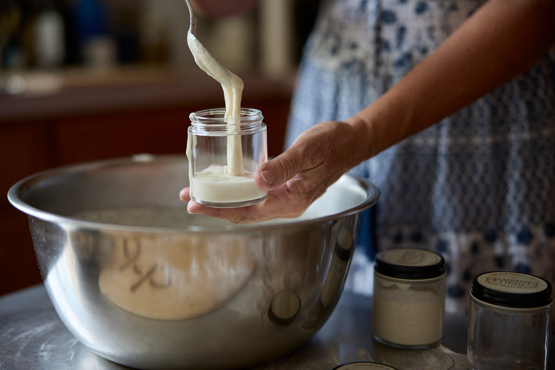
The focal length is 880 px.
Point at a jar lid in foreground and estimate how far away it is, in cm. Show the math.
Pixel: (410, 263)
Opposite edges: (375, 262), (443, 265)
Span in the image = sqrt((443 - 375)^2 + (265 - 262)^2) = 68 px
True span: about 6.9 cm
Depth = focal length * true span / span in the image = 880 * 6.9 / 68 = 89.3 cm
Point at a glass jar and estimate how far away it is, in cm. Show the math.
Pixel: (408, 298)
Opposite edges: (408, 248), (408, 348)
Span in the image = 348 - 248 = 100 px
True span: about 10.2 cm
Depth = focal length * true span / span in the image = 880 * 10.2 / 100 = 89.8 cm
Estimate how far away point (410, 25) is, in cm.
118.6
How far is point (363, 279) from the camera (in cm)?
125.3
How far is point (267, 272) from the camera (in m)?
0.816
